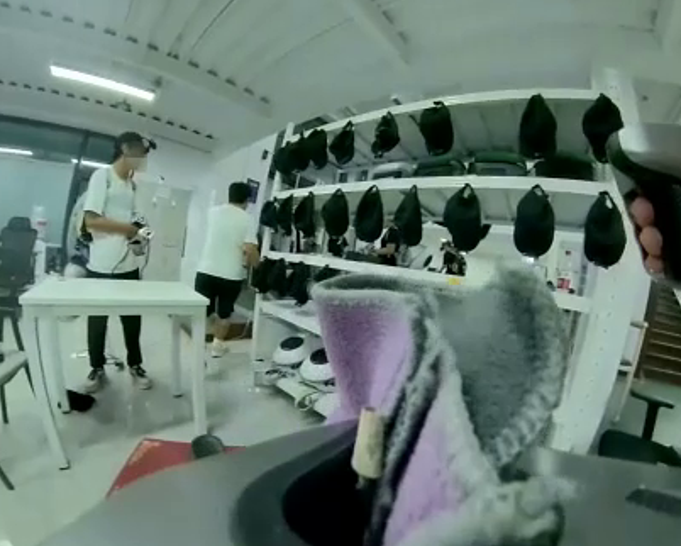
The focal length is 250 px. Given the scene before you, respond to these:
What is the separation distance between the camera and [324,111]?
8.951 feet

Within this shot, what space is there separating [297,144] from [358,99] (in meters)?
1.251

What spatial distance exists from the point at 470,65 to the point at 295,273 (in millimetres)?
2036

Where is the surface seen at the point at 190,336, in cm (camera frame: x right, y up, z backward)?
(-173.6, -69.2, -274.8)

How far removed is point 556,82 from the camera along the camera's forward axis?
4.111 ft

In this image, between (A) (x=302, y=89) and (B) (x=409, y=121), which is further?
(A) (x=302, y=89)

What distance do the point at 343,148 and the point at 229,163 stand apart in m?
4.119

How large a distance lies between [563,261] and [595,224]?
0.493 m

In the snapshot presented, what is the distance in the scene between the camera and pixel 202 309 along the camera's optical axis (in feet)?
3.899

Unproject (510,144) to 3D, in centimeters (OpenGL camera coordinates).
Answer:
(95.7, 77.8, -121.2)

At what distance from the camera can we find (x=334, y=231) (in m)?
1.398

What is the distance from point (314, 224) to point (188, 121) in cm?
381.6

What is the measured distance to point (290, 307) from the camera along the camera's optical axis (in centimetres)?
175.2

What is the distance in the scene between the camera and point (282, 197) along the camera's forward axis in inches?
69.52

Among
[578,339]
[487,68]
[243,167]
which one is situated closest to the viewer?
[578,339]

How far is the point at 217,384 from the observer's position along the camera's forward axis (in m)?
1.830

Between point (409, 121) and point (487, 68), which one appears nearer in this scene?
point (409, 121)

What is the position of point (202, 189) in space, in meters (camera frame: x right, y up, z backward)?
(-2.435, 1.474, -4.276)

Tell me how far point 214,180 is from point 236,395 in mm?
4019

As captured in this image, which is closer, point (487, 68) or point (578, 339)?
point (578, 339)

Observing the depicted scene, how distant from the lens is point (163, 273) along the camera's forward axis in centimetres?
379.4

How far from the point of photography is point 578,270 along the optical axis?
0.987m

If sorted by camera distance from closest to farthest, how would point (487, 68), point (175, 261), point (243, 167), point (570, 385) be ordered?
point (570, 385)
point (487, 68)
point (175, 261)
point (243, 167)
